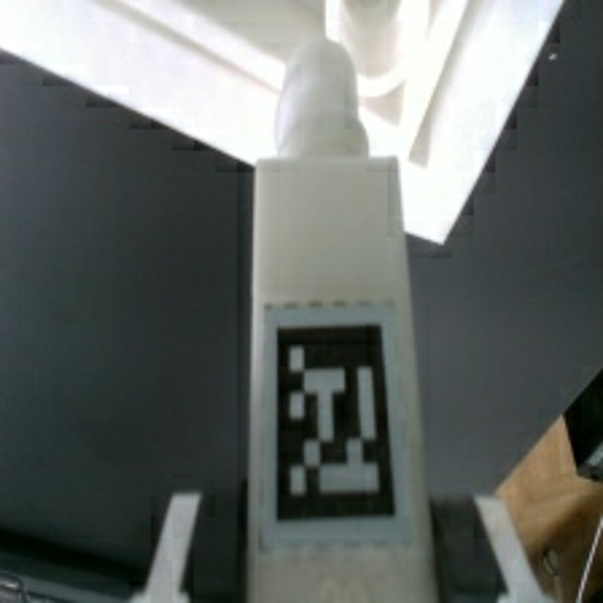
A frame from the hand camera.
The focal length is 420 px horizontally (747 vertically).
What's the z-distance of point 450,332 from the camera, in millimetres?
251 millimetres
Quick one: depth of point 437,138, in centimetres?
16 centimetres
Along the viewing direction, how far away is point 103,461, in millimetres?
322 millimetres
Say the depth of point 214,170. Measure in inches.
8 inches
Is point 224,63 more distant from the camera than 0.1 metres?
yes
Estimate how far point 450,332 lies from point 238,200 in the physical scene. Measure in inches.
5 inches
